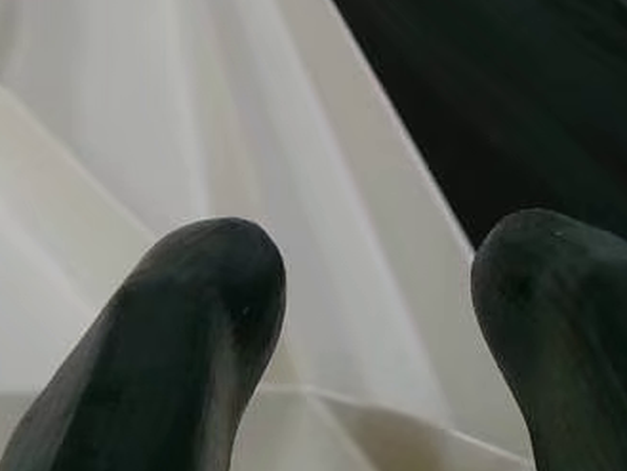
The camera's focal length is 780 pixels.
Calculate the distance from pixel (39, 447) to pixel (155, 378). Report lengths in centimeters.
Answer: 1.0 cm
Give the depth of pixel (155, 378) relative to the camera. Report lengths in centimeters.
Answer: 6.4 cm
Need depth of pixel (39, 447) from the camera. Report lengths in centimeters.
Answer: 6.1 cm
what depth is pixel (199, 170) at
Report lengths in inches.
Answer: 7.9 in
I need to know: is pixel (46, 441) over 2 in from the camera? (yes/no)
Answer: yes
